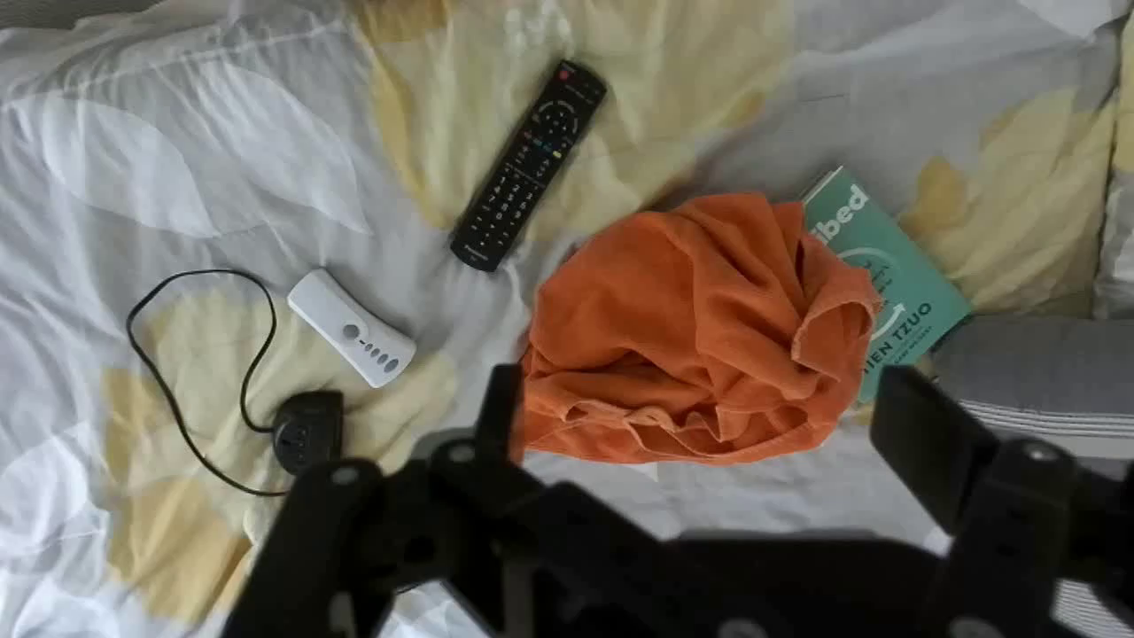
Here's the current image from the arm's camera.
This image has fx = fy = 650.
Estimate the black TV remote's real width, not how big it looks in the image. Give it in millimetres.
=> Approx. 51 millimetres.
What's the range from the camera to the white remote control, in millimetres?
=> Approx. 642 millimetres.
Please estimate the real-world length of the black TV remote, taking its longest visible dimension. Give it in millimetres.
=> Approx. 214 millimetres.
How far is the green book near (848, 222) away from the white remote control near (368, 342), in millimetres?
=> Approx. 498 millimetres.
